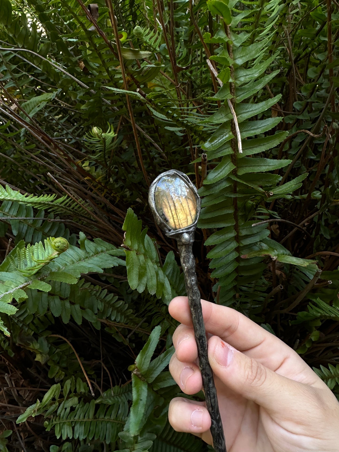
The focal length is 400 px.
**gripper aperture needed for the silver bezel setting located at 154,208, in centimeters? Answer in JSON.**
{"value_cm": 2.7}

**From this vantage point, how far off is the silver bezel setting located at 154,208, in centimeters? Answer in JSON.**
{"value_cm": 21.5}

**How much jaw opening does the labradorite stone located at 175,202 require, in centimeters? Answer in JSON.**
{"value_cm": 2.2}

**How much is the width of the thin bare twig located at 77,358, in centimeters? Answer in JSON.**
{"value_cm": 0.2}

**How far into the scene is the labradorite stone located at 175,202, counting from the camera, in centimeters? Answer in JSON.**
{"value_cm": 21.8}

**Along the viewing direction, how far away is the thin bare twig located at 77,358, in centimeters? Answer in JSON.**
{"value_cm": 33.9}

